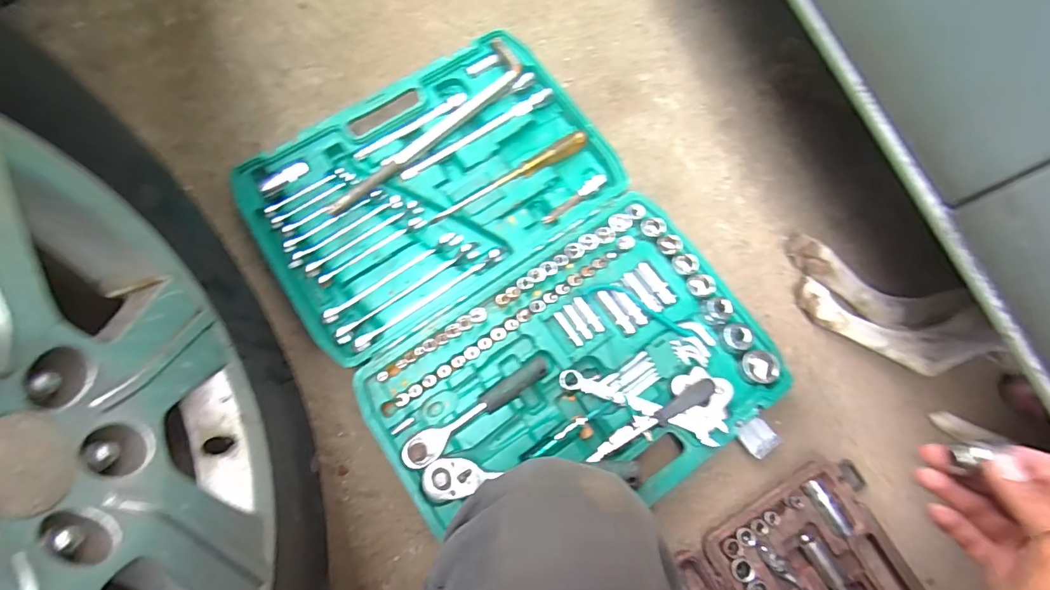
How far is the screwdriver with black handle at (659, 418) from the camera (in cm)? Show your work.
Opposite edges: (588, 457), (716, 388)
Real size across the view ≈ 17.1 cm
Apparent size = √((716 - 588)² + (457 - 388)²) = 145 px
Focal length ≈ 450 px
Depth = focal length · real size / apparent size = 450 · 17.1 / 145 = 53.1 cm
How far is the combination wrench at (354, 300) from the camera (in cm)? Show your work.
Opposite edges: (322, 318), (456, 235)
Real size across the view ≈ 20.5 cm
Apparent size = √((456 - 322)² + (318 - 235)²) = 158 px
Depth = focal length · real size / apparent size = 450 · 20.5 / 158 = 58.4 cm
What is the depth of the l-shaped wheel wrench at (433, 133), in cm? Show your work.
Opposite edges: (503, 43), (333, 215)
Real size across the view ≈ 33.7 cm
Apparent size = √((503 - 333)² + (215 - 43)²) = 242 px
Depth = focal length · real size / apparent size = 450 · 33.7 / 242 = 62.7 cm
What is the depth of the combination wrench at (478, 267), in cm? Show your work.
Opposite edges: (354, 347), (499, 251)
Real size across the view ≈ 22.3 cm
Apparent size = √((499 - 354)² + (347 - 251)²) = 174 px
Depth = focal length · real size / apparent size = 450 · 22.3 / 174 = 57.7 cm
